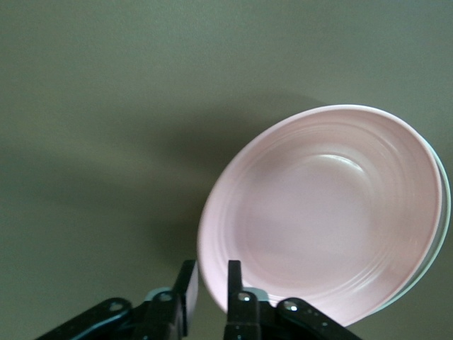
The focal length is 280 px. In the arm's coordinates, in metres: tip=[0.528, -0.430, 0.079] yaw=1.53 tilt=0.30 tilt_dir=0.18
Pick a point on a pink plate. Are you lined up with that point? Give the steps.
Pink plate: at (326, 205)
Where the gripper would land: (210, 227)
Offset right in the picture ~ 0.100 m
Offset up in the picture ~ 0.004 m
Picture right, in the arm's axes = (cos(yaw), sin(yaw)) = (cos(1.53), sin(1.53)) = (0.041, 0.999)
Picture up, in the arm's axes = (-sin(yaw), cos(yaw)) = (-0.999, 0.041)
Move = offset right * picture right + offset up * picture up = 0.100 * (0.041, 0.999) + 0.004 * (-0.999, 0.041) = (0.000, 0.100) m
Target = tip + move = (0.528, -0.430) + (0.000, 0.100) = (0.528, -0.330) m
Distance to move = sqrt(0.000**2 + 0.100**2) = 0.100 m
Lined up (within 0.02 m)? 0.100 >= 0.02, so no
